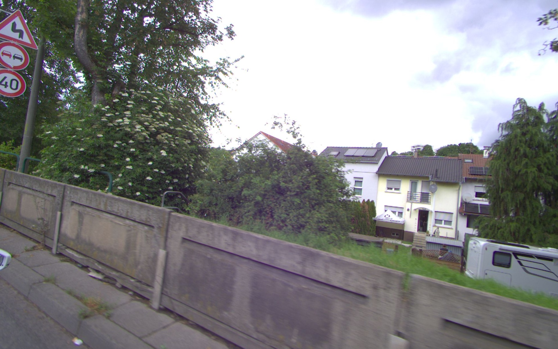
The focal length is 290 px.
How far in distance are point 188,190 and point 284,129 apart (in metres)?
5.40

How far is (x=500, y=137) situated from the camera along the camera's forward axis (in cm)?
1592

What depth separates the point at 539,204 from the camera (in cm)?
1428

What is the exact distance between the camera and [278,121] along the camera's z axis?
23.7ft

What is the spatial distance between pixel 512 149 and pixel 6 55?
790 inches

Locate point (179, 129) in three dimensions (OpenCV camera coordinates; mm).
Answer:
(-3097, -1558, 8801)

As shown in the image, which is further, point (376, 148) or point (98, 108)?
point (376, 148)

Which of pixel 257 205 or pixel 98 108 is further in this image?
pixel 98 108

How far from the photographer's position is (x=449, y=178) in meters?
27.3

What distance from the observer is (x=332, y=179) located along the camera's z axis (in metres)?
6.78

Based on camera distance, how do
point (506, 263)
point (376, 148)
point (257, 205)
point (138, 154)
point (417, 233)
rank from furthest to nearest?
point (376, 148) → point (417, 233) → point (506, 263) → point (138, 154) → point (257, 205)

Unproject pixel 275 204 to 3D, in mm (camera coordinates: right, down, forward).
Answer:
(-104, 472, 6431)

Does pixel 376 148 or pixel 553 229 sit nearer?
pixel 553 229

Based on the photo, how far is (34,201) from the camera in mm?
4034

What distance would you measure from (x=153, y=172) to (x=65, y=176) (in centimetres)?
232

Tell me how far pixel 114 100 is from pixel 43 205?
6.20 metres

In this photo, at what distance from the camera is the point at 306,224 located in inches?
241

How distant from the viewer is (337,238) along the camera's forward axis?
556 centimetres

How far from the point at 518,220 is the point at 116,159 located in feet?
60.5

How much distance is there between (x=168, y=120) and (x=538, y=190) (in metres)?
17.8

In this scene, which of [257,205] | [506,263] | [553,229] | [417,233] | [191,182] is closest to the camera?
[257,205]

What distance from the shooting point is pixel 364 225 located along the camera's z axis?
25.1 meters

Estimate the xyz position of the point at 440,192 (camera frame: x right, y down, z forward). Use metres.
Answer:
(15.47, 0.91, 27.63)
